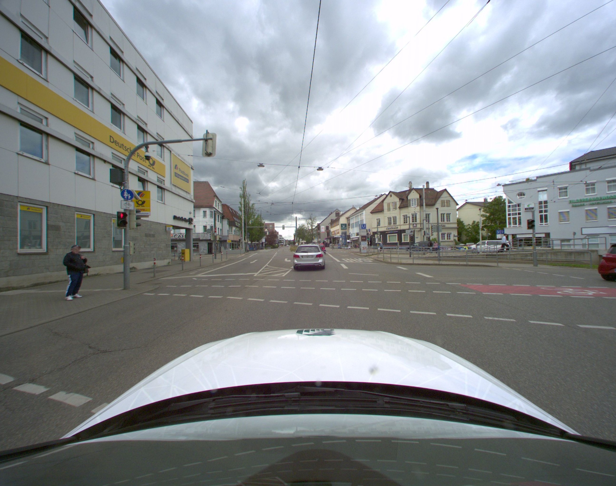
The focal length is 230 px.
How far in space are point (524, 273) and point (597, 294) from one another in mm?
4397

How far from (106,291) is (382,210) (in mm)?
50583

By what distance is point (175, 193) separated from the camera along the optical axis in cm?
2080

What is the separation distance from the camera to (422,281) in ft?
28.8

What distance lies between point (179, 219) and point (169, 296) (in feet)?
54.8

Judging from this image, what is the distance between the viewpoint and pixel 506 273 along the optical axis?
10.8m

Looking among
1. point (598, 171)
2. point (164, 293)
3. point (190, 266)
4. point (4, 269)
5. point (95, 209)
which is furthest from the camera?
point (598, 171)

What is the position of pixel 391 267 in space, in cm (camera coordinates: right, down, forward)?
(477, 154, 1383)

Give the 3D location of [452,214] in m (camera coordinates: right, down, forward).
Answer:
(28.34, -5.37, 46.54)

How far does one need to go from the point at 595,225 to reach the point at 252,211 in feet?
219

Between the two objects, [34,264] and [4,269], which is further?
[34,264]

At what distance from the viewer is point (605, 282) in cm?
806

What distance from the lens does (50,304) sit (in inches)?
252

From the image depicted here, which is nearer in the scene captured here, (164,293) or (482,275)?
(164,293)

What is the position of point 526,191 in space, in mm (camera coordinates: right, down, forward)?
(30840, -7062, 33165)

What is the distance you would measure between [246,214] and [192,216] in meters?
36.7

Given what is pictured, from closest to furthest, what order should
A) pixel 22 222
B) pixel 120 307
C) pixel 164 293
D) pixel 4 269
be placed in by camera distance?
pixel 120 307
pixel 164 293
pixel 4 269
pixel 22 222

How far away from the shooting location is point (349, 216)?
7465 centimetres

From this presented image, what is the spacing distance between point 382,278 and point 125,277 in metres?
12.5

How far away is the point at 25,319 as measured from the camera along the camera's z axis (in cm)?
510

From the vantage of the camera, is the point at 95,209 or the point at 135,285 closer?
the point at 135,285

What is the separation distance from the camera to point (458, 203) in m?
46.7

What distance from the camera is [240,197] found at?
197 feet
